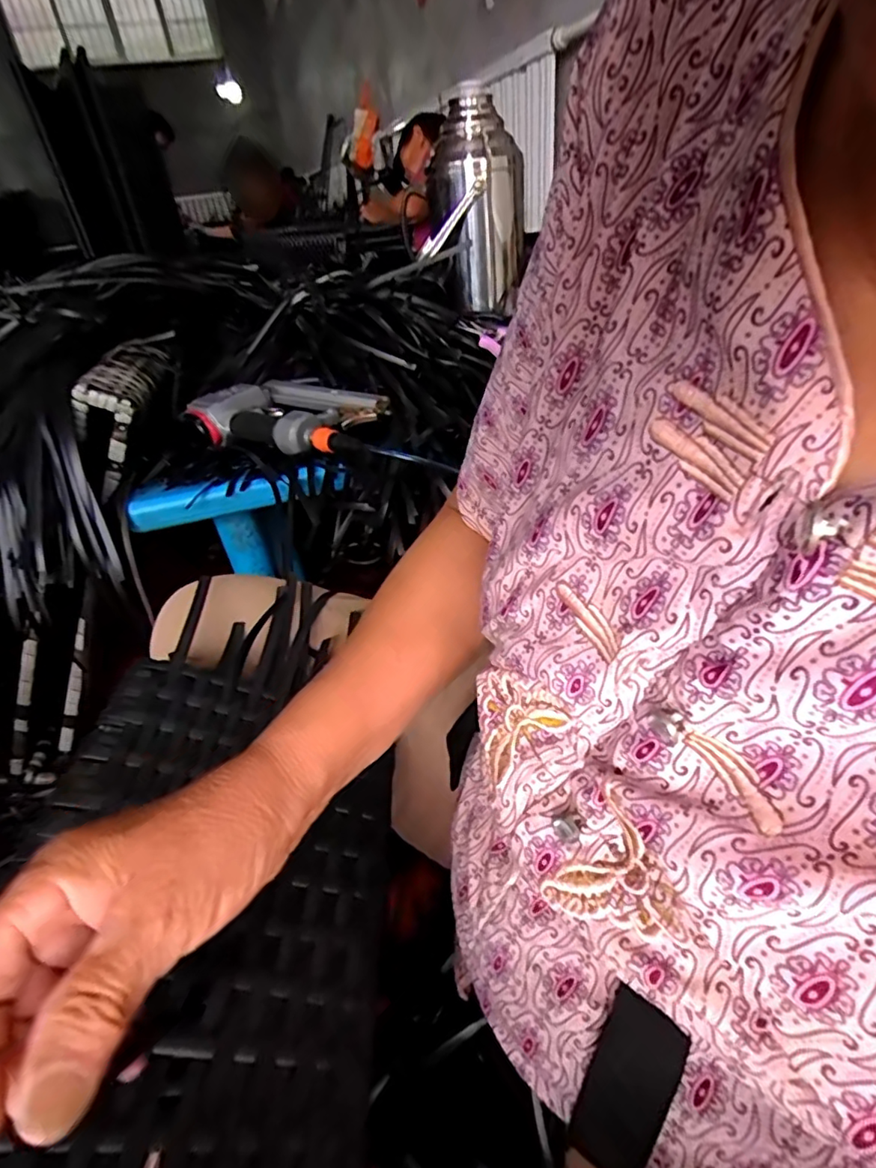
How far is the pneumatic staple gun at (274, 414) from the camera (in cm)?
71.5
